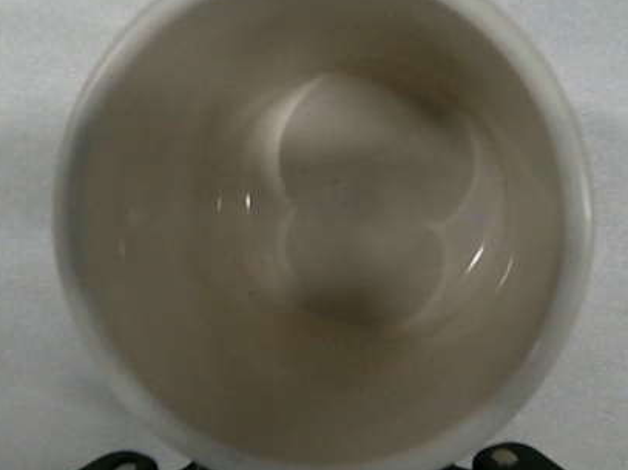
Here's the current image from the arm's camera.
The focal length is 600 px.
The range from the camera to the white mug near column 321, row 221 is 0.171m.
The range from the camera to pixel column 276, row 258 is 0.172m.
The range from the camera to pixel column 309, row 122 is 0.167m.
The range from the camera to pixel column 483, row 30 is 0.163m.
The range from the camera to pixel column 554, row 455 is 0.180m.
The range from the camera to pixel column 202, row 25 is 0.112m.
